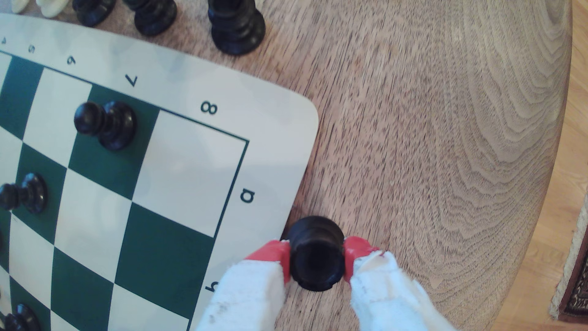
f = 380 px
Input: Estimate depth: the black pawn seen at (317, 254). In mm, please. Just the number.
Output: 111
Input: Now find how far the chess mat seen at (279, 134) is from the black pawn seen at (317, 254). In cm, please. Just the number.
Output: 4.5
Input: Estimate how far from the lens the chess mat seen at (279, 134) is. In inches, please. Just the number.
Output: 5.2
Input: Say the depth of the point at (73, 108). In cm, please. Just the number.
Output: 12.8
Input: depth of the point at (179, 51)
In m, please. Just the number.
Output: 0.130
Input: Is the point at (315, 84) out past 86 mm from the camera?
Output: yep
